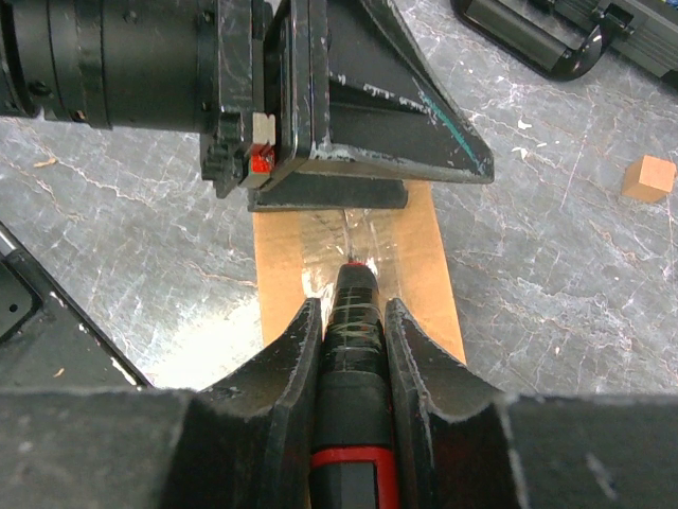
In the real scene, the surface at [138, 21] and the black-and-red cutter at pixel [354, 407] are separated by 0.130 metres, point to point.
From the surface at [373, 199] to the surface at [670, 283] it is 0.266 metres.
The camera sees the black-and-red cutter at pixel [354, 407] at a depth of 0.104 metres.
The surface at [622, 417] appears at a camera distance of 0.032 metres.
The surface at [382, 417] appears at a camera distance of 0.104 metres.
